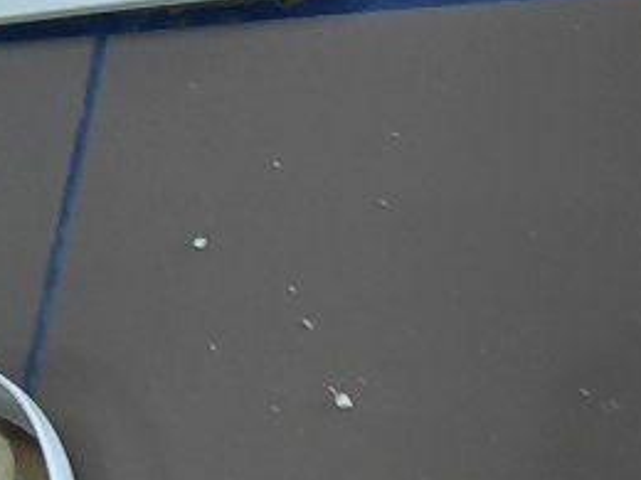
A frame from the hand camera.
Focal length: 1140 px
The distance from the camera to the spot at <203, 146> is 53 cm.
Comparing how far the spot at <16, 380> and the spot at <600, 208> are from the camera, the farther is the spot at <16, 380>.
Between the spot at <351, 449> and the spot at <35, 473>, the one more in the foreground is the spot at <351, 449>.
The camera sees the spot at <228, 235> at a depth of 50 cm.
